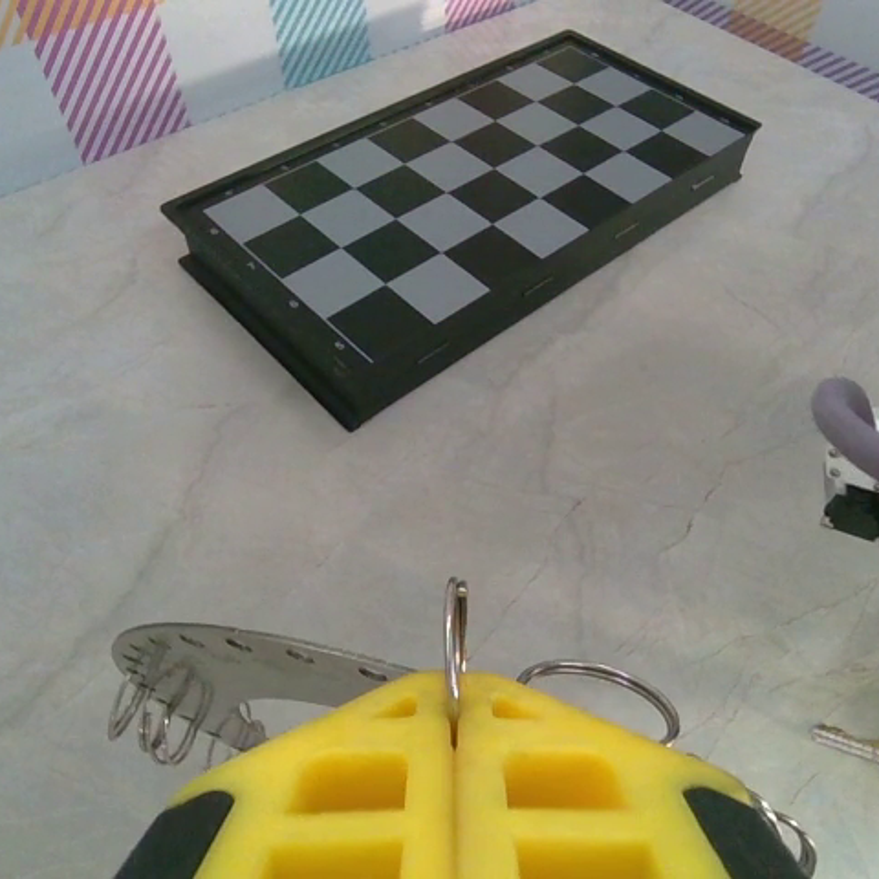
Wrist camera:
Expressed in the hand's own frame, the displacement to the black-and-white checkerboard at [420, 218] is 1.7 cm to the left, 0.6 cm up and 36.4 cm forward.
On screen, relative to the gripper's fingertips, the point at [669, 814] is lower.
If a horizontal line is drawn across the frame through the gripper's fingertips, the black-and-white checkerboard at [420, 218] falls above it.
